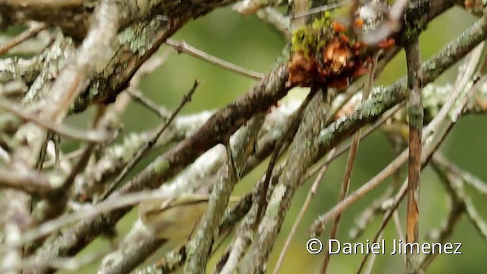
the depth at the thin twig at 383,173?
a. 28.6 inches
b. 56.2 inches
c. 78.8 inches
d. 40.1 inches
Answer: a. 28.6 inches
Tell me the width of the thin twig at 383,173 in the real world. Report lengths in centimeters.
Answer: 0.6 centimeters
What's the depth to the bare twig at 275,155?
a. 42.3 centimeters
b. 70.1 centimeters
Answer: b. 70.1 centimeters
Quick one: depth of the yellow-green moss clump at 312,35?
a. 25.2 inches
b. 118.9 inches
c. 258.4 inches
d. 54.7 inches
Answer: a. 25.2 inches
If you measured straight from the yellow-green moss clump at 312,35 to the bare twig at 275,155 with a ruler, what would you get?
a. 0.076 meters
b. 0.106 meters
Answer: b. 0.106 meters
